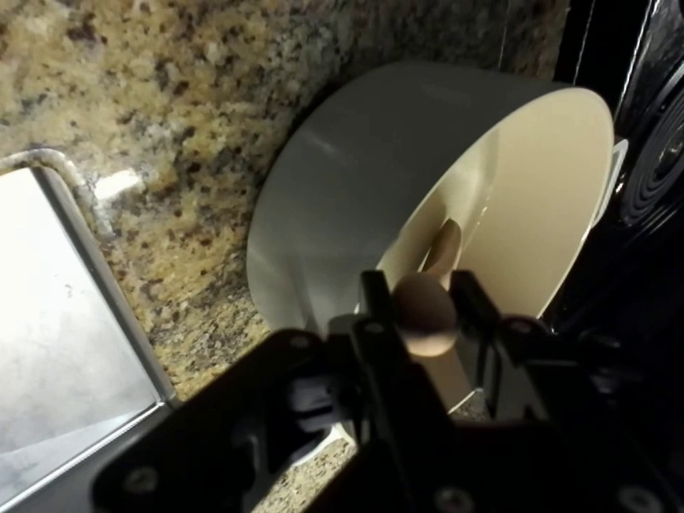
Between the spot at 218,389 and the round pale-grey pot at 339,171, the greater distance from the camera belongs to the round pale-grey pot at 339,171.
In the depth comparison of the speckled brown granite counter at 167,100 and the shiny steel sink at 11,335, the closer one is the speckled brown granite counter.
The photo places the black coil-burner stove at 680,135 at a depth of 57.4 centimetres.
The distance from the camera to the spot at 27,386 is 45.5 centimetres.
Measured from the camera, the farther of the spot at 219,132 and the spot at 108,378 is the spot at 108,378.
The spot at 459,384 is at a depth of 41.1 centimetres.
